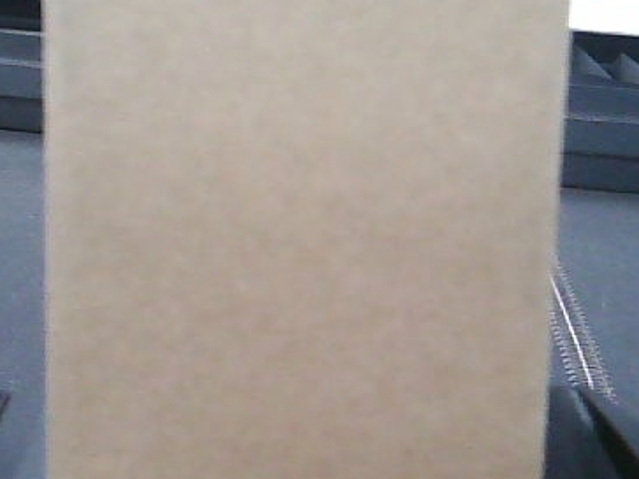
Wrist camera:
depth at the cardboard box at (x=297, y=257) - 9 centimeters
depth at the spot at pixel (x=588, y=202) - 91 centimeters
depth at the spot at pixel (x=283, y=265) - 9 centimeters
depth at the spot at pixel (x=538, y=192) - 9 centimeters
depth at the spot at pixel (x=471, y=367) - 9 centimeters
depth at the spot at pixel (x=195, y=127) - 8 centimeters
